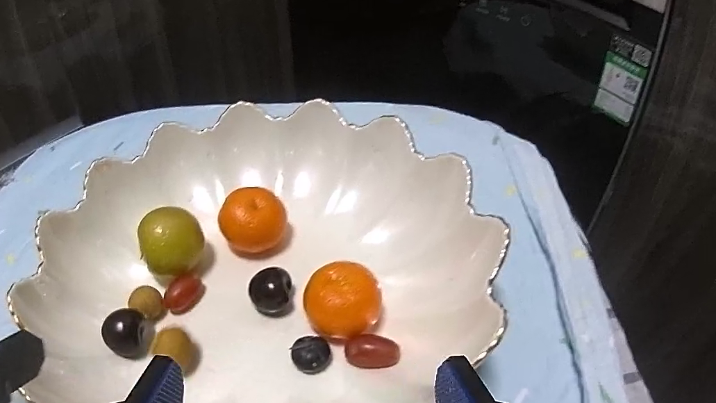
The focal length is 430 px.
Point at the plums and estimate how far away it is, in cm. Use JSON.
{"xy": [271, 292], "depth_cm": 25.0}
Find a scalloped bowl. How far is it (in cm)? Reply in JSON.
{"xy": [464, 212], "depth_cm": 24.0}
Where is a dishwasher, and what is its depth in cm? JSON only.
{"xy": [476, 30], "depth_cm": 42.1}
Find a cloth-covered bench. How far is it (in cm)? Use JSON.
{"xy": [546, 252], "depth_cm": 27.7}
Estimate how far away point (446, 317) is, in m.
0.220
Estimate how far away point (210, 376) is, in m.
0.233
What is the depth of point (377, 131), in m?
0.296
